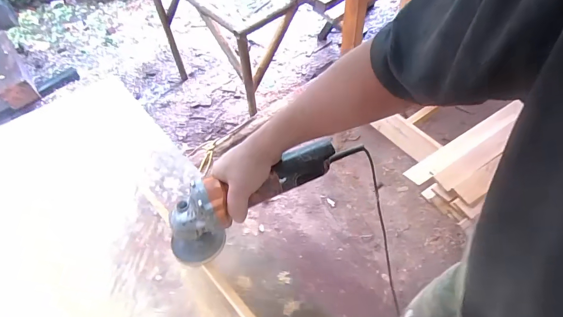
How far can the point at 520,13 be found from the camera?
0.221 m

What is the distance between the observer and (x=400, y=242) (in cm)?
136.4

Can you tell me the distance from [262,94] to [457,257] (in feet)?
4.662

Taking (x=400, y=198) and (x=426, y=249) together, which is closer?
(x=426, y=249)

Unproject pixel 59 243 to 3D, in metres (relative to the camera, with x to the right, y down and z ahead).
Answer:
(-0.478, 0.182, 0.743)

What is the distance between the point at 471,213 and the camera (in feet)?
3.585

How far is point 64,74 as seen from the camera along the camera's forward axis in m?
2.312

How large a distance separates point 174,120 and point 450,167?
1537 millimetres

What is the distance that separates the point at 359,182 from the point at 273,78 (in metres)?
1.001

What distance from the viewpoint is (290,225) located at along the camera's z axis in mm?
1465

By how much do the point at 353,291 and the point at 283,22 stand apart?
3.954 feet

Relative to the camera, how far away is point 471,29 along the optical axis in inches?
10.05

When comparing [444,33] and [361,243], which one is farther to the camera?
[361,243]

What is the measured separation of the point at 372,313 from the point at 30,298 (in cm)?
102.3

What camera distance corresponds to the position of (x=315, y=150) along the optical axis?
535mm

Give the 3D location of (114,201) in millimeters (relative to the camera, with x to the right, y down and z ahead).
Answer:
(-355, 91, 730)

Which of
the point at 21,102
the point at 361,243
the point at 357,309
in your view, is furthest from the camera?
the point at 21,102

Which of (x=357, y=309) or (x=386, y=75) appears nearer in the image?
(x=386, y=75)

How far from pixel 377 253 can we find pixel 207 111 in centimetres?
129.8

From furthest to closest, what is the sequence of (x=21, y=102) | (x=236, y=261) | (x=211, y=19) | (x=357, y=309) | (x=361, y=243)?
(x=21, y=102), (x=211, y=19), (x=361, y=243), (x=357, y=309), (x=236, y=261)

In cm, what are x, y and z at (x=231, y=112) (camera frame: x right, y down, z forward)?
(-30.7, -28.1, 211.2)

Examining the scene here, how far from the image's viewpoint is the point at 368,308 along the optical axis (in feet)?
4.065

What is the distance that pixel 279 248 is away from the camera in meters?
1.403
